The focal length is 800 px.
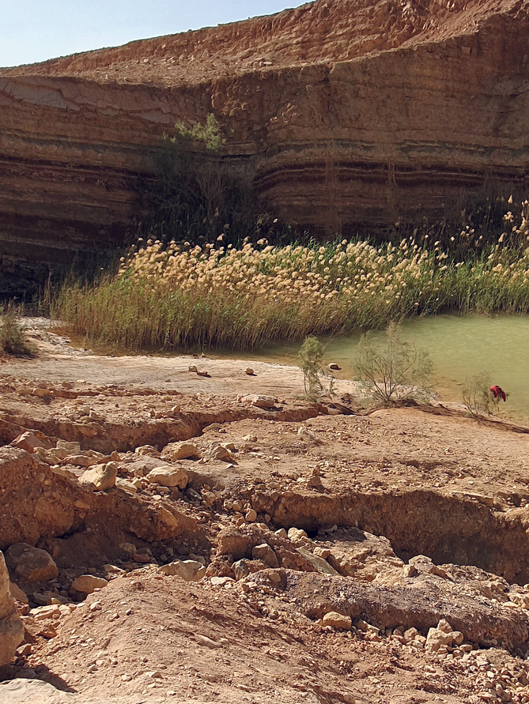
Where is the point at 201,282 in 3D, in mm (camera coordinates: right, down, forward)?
(-744, -816, 9674)

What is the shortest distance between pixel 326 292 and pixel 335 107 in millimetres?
5903

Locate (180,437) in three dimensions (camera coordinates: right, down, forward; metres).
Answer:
(-0.44, 0.46, 4.27)

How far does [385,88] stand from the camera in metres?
15.2

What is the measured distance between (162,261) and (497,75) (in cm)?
861

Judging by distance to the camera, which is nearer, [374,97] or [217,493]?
[217,493]

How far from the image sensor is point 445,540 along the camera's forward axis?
350 centimetres

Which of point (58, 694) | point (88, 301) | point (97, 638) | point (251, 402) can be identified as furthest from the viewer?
point (88, 301)

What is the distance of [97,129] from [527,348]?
8754 millimetres

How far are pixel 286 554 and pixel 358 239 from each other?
11866 mm

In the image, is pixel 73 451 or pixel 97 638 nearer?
pixel 97 638

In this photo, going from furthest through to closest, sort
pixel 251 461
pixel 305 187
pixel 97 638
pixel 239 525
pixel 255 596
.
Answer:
pixel 305 187 → pixel 251 461 → pixel 239 525 → pixel 255 596 → pixel 97 638

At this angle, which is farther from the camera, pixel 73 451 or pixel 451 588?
pixel 73 451

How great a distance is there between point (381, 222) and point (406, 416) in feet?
32.2

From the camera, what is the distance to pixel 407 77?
1524cm

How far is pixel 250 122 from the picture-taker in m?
15.6

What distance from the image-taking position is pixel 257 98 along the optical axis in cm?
1559

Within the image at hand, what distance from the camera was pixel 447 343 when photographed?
30.7 ft

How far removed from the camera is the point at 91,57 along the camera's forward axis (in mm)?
26330

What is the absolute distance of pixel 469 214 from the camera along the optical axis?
1446 cm

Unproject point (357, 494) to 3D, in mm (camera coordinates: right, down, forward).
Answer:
(408, 628, 3493)

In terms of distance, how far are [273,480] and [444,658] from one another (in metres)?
1.21

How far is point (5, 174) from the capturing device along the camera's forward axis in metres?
13.5
